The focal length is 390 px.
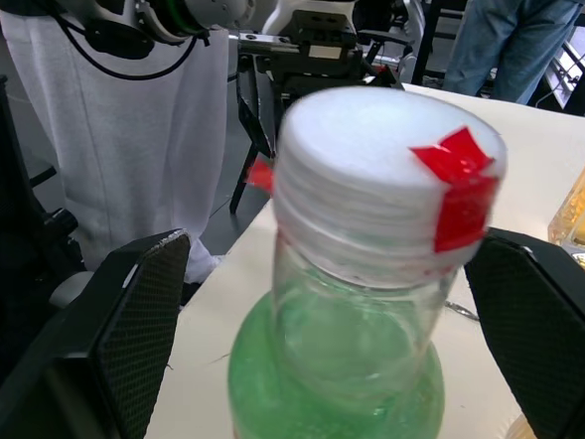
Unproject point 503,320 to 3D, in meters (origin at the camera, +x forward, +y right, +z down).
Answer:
(0.081, 0.043, 0.021)

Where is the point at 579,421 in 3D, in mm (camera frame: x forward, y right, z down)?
(64, 47, 33)

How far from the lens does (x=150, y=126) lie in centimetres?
68.7

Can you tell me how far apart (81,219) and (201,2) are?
0.599 m

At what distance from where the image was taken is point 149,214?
0.797 meters

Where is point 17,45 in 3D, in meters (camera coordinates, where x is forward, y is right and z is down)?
(0.538, -0.395, -0.250)

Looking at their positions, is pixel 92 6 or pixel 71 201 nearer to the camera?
pixel 92 6

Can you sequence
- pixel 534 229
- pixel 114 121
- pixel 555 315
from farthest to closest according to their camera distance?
1. pixel 114 121
2. pixel 534 229
3. pixel 555 315

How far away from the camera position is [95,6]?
0.924 ft

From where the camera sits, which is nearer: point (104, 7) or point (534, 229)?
point (104, 7)

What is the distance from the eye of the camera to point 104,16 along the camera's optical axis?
0.946 ft

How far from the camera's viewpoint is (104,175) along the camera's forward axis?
692mm

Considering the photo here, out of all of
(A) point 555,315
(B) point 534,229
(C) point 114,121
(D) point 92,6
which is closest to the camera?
(A) point 555,315

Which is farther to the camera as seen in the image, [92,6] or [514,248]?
[92,6]

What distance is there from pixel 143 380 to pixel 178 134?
749mm

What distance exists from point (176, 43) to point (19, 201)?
0.433 meters

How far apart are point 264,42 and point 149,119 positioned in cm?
52.9

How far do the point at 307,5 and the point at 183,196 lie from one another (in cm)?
74.6

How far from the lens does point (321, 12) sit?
212mm

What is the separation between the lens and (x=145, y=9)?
29.0 centimetres

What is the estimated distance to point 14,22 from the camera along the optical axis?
51.8 cm

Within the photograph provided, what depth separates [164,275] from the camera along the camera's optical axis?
0.269ft
